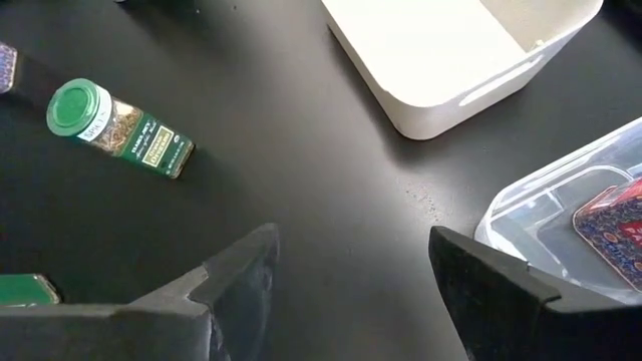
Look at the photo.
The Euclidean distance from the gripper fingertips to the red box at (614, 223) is 185 millimetres.
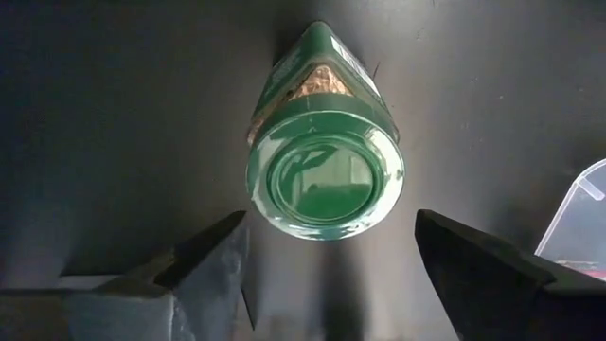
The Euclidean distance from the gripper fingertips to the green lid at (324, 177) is 28 millimetres.
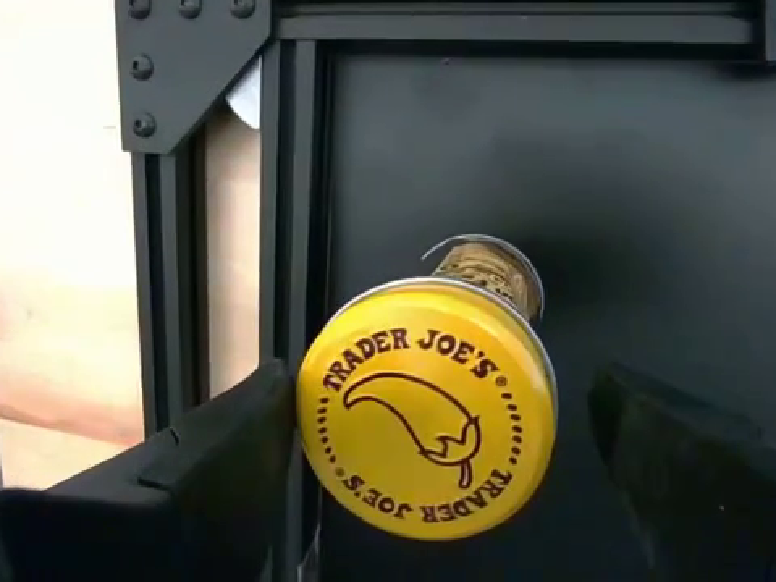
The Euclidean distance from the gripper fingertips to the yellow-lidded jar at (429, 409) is 20 millimetres.
